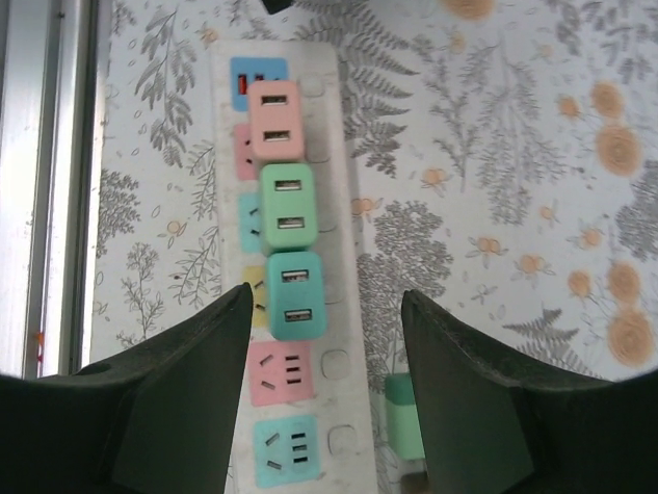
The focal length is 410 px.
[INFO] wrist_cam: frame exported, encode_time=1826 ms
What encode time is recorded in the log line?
1826 ms
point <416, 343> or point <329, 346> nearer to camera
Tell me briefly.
Comparing point <416, 343> with point <329, 346>, the nearer to the camera is point <416, 343>.
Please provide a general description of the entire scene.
A long white board bearing a column of colored squares with slots lies on a pale surface patterned with ferns, leafy sprigs and tan circles. Several pastel blocks with rectangular openings sit along the board, and a further green block lies to its right. Two dark gripper fingers extend into view from the bottom, and metallic bars run along the left side.
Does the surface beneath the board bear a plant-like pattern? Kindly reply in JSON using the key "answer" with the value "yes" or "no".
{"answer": "yes"}
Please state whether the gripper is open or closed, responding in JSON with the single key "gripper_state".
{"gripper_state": "open"}
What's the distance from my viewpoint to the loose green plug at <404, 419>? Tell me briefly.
The loose green plug at <404, 419> lies at roughly 23.7 centimeters from the camera.
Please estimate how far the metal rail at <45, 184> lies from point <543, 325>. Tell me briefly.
The estimated distance from point <543, 325> to the metal rail at <45, 184> is 34.1 centimeters.
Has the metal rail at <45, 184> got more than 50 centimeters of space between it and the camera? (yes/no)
no
